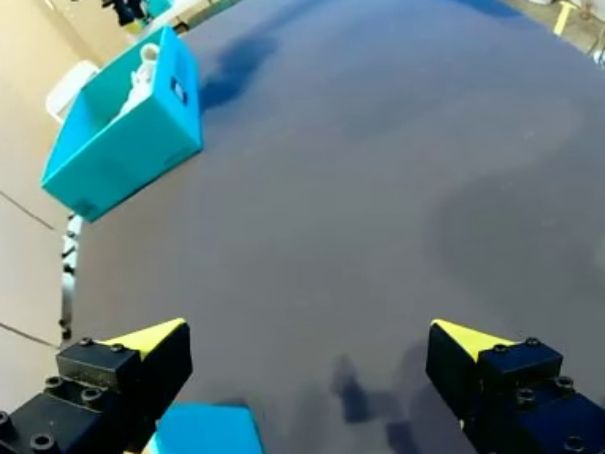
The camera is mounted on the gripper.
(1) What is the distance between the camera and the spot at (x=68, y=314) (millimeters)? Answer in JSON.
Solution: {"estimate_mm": 1624}
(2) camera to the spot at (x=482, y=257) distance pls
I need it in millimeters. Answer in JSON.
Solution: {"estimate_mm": 293}
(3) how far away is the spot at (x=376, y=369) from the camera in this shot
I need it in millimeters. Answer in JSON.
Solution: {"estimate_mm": 285}
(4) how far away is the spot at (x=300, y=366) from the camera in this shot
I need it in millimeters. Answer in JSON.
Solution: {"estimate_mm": 314}
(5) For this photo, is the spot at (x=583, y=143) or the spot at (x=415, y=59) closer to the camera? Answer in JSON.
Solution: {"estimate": "spot at (x=583, y=143)"}
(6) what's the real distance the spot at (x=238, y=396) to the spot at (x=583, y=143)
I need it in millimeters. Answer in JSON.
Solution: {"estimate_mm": 493}
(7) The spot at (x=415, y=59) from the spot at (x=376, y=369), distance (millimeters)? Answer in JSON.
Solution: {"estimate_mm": 445}
